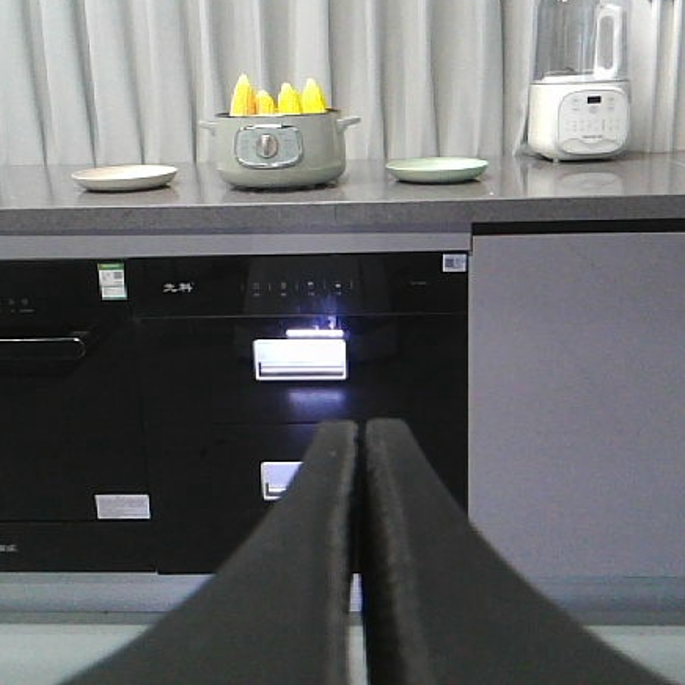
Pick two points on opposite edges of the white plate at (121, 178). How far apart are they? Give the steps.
Physical size ≈ 18.4 cm
Opposite edges: (73, 178), (172, 178)
Size in the image = 172 − 73 = 99 px
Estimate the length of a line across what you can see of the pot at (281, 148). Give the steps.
Physical size ≈ 24.2 cm
Opposite edges: (215, 151), (344, 147)
Size in the image = √((344 − 215)² + (151 − 147)²) = 129 px
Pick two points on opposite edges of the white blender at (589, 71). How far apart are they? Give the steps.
Physical size ≈ 21.2 cm
Opposite edges: (534, 71), (627, 71)
Size in the image = 627 − 534 = 93 px
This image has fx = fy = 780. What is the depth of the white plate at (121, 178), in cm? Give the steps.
Depth = focal length × physical size ÷ size in the image = 780 × 18.4 ÷ 99 = 145.0 cm
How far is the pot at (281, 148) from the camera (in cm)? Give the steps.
Depth = focal length × physical size ÷ size in the image = 780 × 24.2 ÷ 129 = 146.3 cm
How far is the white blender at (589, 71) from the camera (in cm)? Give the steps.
Depth = focal length × physical size ÷ size in the image = 780 × 21.2 ÷ 93 = 177.8 cm
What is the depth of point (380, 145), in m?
1.891
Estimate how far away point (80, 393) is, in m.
1.410
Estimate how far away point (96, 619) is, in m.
1.545
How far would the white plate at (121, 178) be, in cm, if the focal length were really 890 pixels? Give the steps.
Depth = focal length × physical size ÷ size in the image = 890 × 18.4 ÷ 99 = 165.4 cm
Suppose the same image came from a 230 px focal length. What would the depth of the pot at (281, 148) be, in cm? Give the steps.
Depth = focal length × physical size ÷ size in the image = 230 × 24.2 ÷ 129 = 43.1 cm
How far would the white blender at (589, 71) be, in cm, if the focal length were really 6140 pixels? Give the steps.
Depth = focal length × physical size ÷ size in the image = 6140 × 21.2 ÷ 93 = 1399.7 cm
